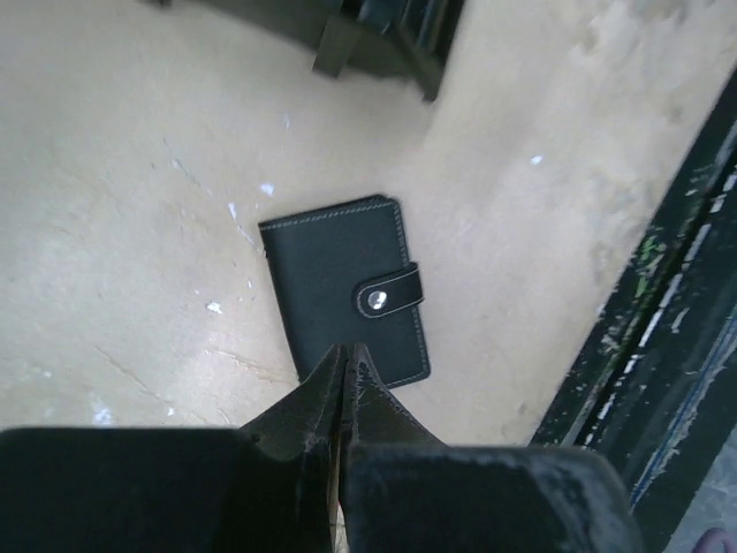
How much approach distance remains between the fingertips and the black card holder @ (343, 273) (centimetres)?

~8.3 centimetres

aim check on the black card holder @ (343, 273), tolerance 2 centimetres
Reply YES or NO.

NO

